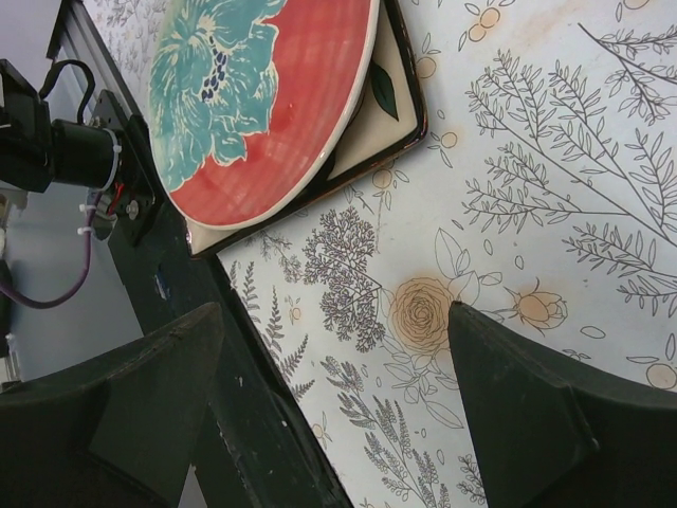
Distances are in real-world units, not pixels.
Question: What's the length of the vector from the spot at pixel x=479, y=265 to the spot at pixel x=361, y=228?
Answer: 72 millimetres or so.

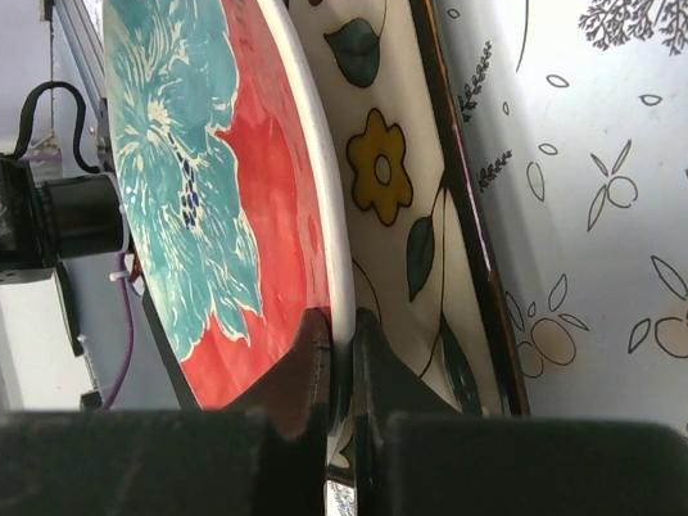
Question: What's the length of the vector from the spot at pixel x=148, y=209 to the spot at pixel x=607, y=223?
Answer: 223 millimetres or so.

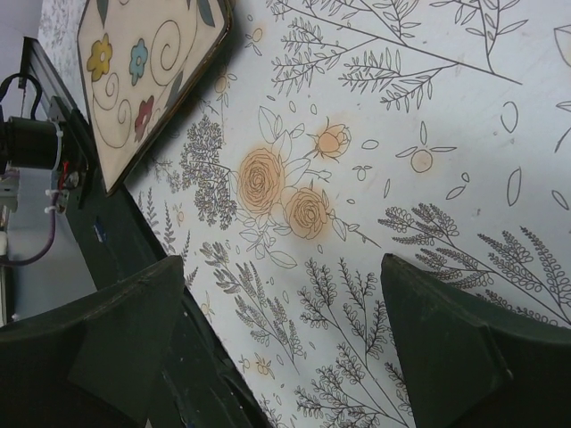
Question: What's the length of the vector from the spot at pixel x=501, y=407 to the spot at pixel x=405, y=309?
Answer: 50 millimetres or so.

